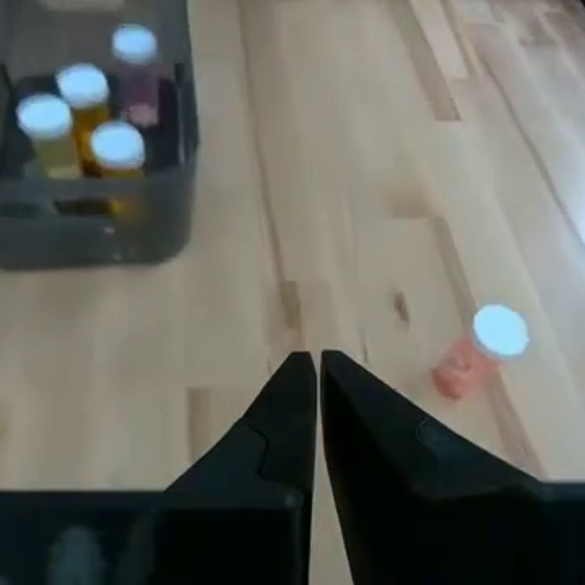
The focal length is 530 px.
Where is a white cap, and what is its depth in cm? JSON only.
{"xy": [499, 325], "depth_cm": 24.5}
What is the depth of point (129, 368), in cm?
28.1
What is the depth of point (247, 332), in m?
0.299
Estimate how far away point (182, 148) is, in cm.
28.0
